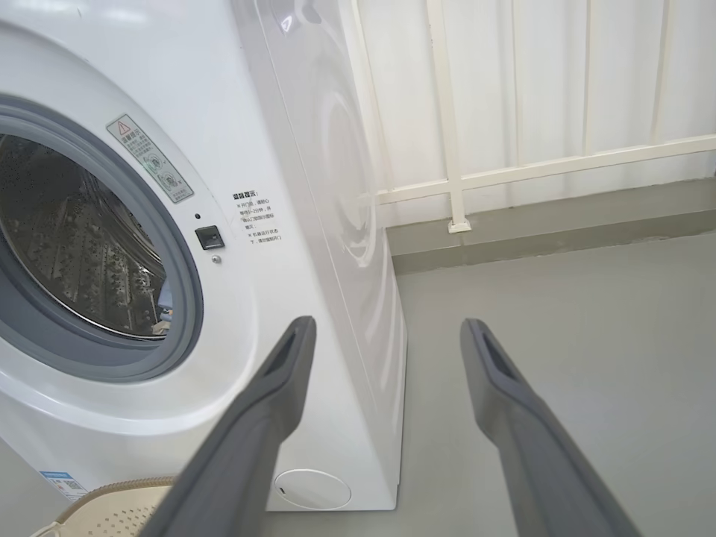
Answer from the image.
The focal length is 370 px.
Guess how far point 412,329 is from the lens. Give it in cm. 88 cm
How far is the white railing at 573,163 from me, looking through this camera (cm)? 97 cm
Give me the difference in range between point 571,247 and point 321,110, the first being farther. Give it in cm. 60 cm
Is it the case that point 51,289 lies farther from the camera than point 5,27? Reply YES or NO. YES
Range to point 57,401 (cm)? 51 cm
Work out how far point 113,35 is from the camera's viewpoint. Give it in cm. 26 cm
